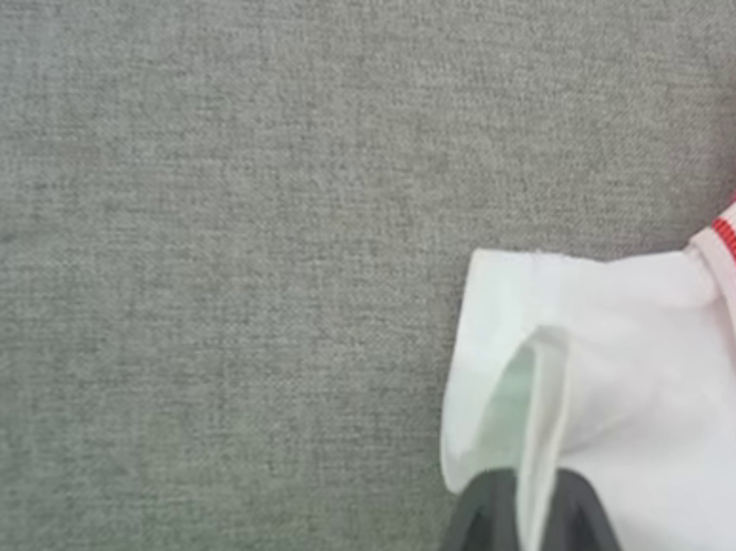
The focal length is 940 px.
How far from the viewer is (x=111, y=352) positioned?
16.3 centimetres

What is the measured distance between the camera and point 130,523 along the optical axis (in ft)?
0.503

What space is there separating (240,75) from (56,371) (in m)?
0.064

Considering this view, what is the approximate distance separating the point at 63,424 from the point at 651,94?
127mm

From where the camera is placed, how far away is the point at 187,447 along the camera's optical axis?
158mm

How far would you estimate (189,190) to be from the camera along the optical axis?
0.175 meters

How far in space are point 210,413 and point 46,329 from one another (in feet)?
0.097

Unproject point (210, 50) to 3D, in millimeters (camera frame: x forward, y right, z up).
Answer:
(187, -28, 42)

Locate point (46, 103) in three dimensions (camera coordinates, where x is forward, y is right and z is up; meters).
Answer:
(0.180, -0.055, 0.030)

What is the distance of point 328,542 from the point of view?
0.505ft

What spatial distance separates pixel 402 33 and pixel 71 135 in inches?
2.53

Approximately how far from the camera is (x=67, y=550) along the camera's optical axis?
15.2 centimetres

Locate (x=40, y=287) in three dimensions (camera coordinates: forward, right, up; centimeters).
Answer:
(16.6, -5.3, -0.2)

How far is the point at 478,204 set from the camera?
0.177 meters

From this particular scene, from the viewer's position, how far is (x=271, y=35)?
0.189 m

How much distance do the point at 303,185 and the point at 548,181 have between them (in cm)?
4.6

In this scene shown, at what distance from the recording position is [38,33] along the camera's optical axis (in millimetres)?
186
